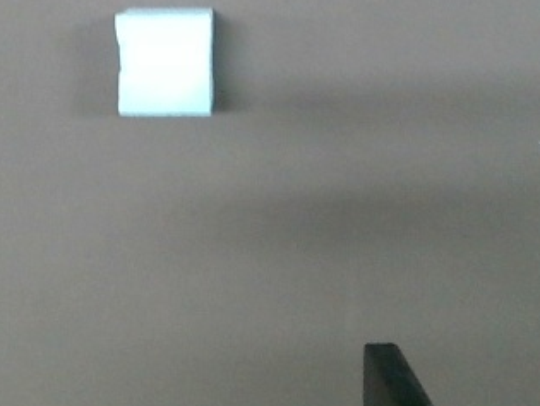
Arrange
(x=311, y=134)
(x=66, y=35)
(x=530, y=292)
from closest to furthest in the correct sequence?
(x=66, y=35)
(x=311, y=134)
(x=530, y=292)

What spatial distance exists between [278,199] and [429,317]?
0.155 metres

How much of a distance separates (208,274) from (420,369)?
0.619 feet

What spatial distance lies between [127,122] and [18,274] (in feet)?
0.501

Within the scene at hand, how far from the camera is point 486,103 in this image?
0.484 meters

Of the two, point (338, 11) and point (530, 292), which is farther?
point (530, 292)

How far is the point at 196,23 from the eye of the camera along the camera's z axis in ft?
1.338

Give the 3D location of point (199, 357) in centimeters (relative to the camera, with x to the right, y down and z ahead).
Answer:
(-5.7, 12.3, 54.6)

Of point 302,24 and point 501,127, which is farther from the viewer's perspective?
point 501,127

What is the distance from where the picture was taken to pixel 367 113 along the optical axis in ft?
1.582

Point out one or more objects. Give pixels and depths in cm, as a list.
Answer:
- blue block (167,62): 41.3 cm

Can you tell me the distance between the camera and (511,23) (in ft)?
1.525

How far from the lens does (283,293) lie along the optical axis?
52.9 centimetres

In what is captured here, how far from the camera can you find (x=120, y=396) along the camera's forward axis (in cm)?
55.5

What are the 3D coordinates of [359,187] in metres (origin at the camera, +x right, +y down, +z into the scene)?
(0.065, -0.012, 0.502)

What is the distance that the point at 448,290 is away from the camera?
53.5 centimetres

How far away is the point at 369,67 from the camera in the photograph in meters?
0.470

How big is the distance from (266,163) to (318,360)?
0.171 m
